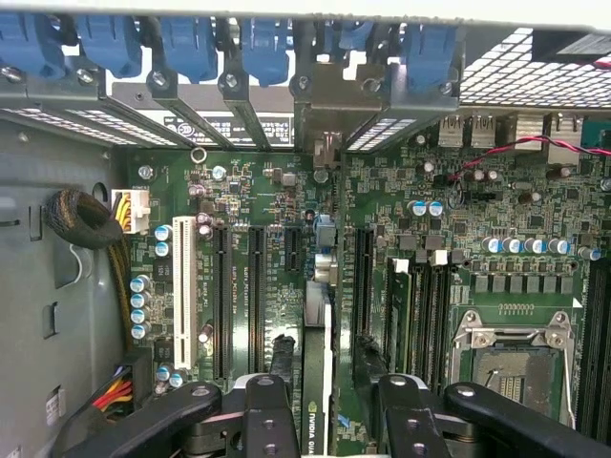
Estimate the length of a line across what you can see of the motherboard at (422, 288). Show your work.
True span ≈ 27.3 cm
Endpoints: (133, 311), (591, 275)
Apparent span = sqrt((591 - 133)^2 + (311 - 275)^2) = 459 px
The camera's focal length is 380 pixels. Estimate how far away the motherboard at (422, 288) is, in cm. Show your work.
Distance = focal length * true span / apparent span = 380 * 27.3 / 459 = 22.6 cm
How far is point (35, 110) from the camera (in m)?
0.119
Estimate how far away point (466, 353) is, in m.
0.227
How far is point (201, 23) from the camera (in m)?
0.091
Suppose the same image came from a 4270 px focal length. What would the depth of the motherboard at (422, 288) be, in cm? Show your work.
Distance = focal length * true span / apparent span = 4270 * 27.3 / 459 = 254.0 cm
